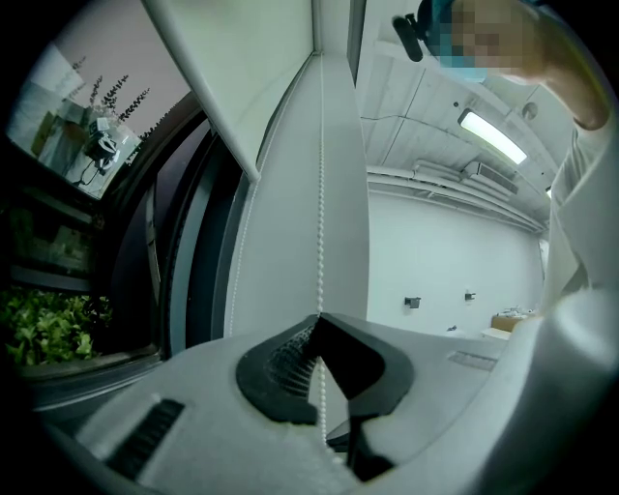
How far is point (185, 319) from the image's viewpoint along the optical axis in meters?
0.16

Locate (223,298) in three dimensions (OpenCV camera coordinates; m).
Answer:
(-0.144, 0.084, 0.210)

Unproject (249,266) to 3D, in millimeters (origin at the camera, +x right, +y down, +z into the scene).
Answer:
(-106, 33, 233)

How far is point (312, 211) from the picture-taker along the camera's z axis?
0.25 meters

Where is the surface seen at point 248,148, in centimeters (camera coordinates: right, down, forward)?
(-10.6, -16.3, 20.2)

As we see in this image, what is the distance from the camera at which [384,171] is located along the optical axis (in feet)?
4.61

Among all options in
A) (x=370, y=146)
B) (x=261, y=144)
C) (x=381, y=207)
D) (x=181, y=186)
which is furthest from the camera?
(x=381, y=207)

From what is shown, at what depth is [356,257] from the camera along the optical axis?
226mm

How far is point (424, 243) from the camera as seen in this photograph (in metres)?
1.67

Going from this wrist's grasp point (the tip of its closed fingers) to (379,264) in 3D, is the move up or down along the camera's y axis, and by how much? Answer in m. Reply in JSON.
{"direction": "down", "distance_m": 0.155}

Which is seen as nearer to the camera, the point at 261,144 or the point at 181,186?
the point at 181,186

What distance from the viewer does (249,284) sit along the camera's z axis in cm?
22.5

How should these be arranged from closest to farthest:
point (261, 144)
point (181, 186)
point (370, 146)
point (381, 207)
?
1. point (181, 186)
2. point (261, 144)
3. point (370, 146)
4. point (381, 207)

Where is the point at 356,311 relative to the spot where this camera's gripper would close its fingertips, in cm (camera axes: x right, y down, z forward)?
(5.9, 4.6, 9.7)

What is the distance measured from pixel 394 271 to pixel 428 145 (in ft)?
5.17

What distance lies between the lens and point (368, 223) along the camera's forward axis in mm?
237

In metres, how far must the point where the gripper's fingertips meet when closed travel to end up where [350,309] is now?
0.12

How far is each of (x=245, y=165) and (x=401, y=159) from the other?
207.8 cm

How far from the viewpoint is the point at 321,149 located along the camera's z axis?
0.28m

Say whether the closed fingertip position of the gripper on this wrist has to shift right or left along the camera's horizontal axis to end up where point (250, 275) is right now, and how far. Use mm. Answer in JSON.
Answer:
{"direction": "left", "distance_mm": 110}

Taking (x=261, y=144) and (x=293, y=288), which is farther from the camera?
(x=261, y=144)

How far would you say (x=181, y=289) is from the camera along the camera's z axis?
0.16 m

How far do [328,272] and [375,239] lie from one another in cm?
167.4

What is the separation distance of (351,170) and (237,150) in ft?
0.68

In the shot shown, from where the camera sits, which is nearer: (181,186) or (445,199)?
(181,186)

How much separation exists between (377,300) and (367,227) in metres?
1.62

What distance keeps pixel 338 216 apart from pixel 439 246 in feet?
7.27
